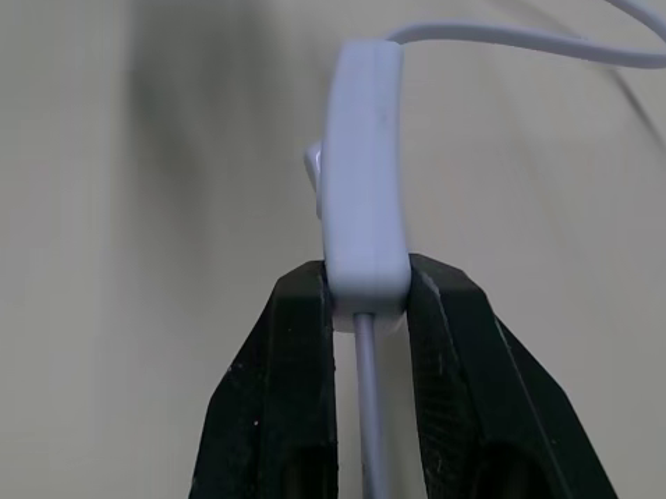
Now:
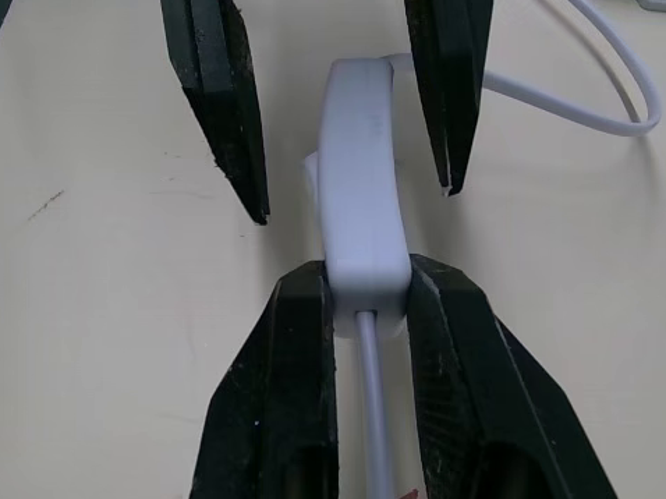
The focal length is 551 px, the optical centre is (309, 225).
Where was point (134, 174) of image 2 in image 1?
[51, 140]
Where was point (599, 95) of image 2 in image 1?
[507, 50]
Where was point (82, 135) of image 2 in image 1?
[1, 107]
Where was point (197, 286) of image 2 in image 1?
[109, 237]
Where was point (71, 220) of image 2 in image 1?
out of view
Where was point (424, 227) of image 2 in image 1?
hidden
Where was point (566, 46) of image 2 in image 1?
[476, 9]
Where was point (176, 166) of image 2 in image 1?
[93, 130]
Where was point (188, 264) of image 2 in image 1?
[102, 217]
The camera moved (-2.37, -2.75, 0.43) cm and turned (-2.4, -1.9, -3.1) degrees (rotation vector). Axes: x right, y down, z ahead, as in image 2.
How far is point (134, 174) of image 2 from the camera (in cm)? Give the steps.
In image 1: (51, 140)
Lens distortion: small
With the camera's turn undone = (51, 140) rotated by (2.4, 1.9, 3.1) degrees = (77, 104)
Parallax in y = 104 − 174 = -70 px
Pixels from centre = 104 − 225 = -121 px
Depth = (focal length × move down − pixels from centre × move ahead) ÷ parallax = (551 × (-2.75) − (-121) × 0.43) ÷ (-70) = (-1515.25 − (-52.03)) ÷ (-70) = -1463.22 ÷ (-70) = 20.9 cm
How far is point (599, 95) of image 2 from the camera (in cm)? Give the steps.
In image 1: (507, 50)
Lens distortion: small
With the camera's turn undone = (507, 50) rotated by (2.4, 1.9, 3.1) degrees = (541, 34)
Parallax in y = 34 − 95 = -61 px
Pixels from centre = 34 − 225 = -191 px
Depth = (focal length × move down − pixels from centre × move ahead) ÷ parallax = (551 × (-2.75) − (-191) × 0.43) ÷ (-61) = (-1515.25 − (-82.13)) ÷ (-61) = -1433.12 ÷ (-61) = 23.5 cm
